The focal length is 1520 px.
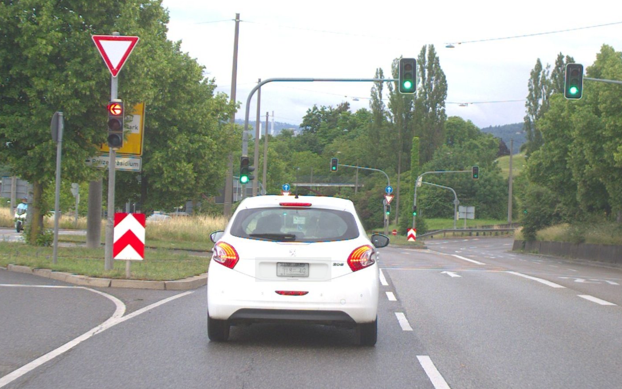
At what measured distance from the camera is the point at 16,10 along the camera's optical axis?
3667 cm

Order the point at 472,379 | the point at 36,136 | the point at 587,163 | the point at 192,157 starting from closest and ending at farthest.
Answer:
the point at 472,379
the point at 36,136
the point at 192,157
the point at 587,163

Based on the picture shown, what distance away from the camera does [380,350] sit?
46.8 ft

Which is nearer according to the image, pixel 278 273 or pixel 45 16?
pixel 278 273

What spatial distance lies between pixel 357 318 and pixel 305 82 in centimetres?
3260

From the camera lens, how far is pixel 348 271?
45.7 ft

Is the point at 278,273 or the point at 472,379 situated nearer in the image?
the point at 472,379

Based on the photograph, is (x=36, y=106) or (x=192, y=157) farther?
(x=192, y=157)

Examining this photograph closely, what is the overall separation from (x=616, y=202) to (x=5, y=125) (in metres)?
42.7

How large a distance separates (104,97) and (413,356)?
94.7 feet

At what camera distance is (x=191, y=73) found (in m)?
55.0

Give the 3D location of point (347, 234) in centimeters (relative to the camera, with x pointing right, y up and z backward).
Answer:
(34, -37, -1397)

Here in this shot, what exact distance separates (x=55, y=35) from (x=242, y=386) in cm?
2631

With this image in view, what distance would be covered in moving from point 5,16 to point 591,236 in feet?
158

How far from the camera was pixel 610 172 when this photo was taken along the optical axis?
65254 millimetres

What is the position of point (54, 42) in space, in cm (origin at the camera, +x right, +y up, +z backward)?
(-619, 363, -3656)

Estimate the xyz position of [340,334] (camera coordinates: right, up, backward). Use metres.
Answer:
(0.29, -1.32, -14.49)

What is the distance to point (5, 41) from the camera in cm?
3750

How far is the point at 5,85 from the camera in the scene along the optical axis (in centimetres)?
3772

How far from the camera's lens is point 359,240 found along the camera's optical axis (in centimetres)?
1400

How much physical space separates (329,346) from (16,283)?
413 inches

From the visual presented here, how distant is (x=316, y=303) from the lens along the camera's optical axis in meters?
13.8

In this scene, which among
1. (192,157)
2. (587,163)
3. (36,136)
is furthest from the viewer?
(587,163)
